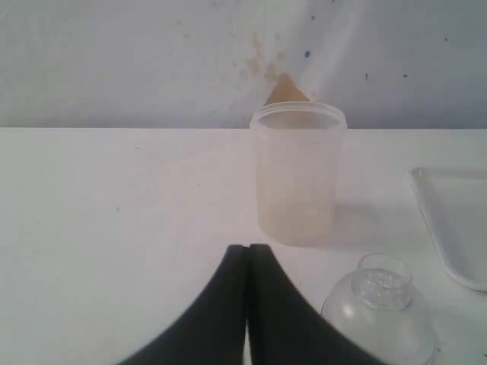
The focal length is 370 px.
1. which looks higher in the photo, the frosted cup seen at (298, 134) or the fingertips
In the photo, the frosted cup seen at (298, 134) appears higher than the fingertips.
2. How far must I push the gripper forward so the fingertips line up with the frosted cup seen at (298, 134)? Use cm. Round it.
23 cm from the fingertips.
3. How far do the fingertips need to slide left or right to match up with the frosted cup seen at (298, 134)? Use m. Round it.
My estimate is 0.05 m to the right.
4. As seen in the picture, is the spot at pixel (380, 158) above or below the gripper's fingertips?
The spot at pixel (380, 158) appears above the gripper's fingertips in the picture.
